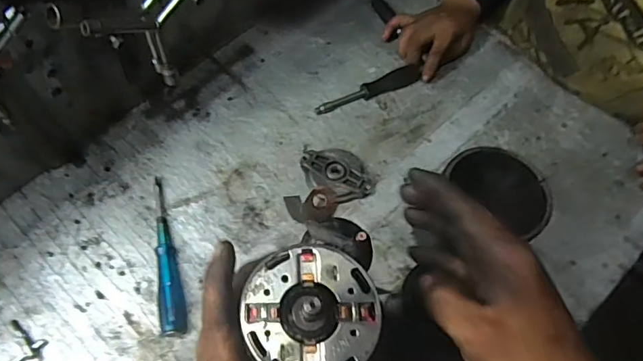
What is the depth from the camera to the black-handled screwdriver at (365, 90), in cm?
68.6
